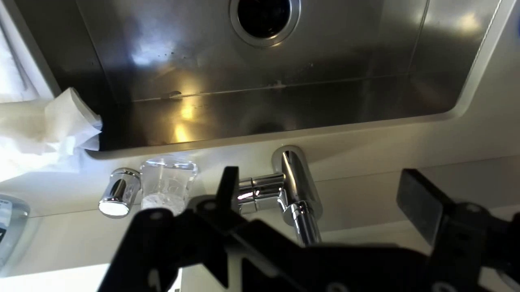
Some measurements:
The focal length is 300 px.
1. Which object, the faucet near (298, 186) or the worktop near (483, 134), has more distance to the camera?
The worktop sits farther back.
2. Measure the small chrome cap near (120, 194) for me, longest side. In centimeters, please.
Roughly 7.2 cm at its longest.
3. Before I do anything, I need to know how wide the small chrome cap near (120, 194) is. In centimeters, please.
The small chrome cap near (120, 194): about 4.1 cm.
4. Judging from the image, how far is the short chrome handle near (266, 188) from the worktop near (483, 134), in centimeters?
approx 38.2 cm
